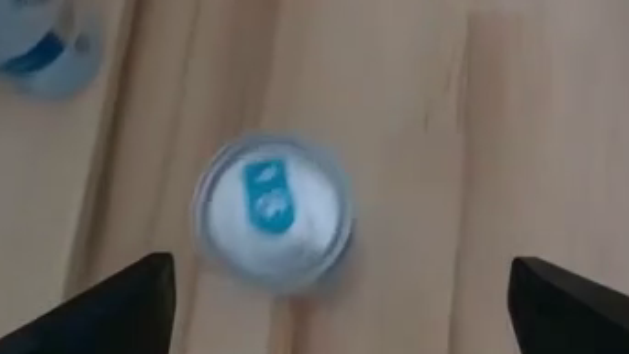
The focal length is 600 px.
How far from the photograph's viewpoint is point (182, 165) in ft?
1.097

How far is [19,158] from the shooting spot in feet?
0.963

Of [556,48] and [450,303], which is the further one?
[556,48]

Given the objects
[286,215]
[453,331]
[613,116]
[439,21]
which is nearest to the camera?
[286,215]

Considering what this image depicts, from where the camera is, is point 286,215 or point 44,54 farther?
point 44,54

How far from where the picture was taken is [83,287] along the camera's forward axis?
0.321 meters

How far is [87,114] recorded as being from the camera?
0.298 meters

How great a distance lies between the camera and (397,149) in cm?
32.7

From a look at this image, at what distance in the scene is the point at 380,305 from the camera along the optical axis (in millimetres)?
308

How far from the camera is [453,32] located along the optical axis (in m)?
0.342

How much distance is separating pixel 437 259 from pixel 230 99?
0.146 meters

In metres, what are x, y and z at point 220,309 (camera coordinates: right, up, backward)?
(-0.050, -0.070, -0.313)

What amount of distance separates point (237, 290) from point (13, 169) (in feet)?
0.421

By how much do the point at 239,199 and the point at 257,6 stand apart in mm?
199

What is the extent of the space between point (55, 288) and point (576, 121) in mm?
280

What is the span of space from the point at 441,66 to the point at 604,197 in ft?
0.365

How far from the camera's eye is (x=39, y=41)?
0.255 meters

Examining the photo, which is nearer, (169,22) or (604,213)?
(604,213)

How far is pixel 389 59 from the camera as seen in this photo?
0.341 meters

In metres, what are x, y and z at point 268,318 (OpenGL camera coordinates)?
(-0.024, -0.074, -0.310)

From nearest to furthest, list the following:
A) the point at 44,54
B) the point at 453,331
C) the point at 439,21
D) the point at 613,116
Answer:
the point at 44,54, the point at 453,331, the point at 613,116, the point at 439,21

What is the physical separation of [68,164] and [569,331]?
0.852ft

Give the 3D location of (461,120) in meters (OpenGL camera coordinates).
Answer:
(0.080, 0.031, -0.328)
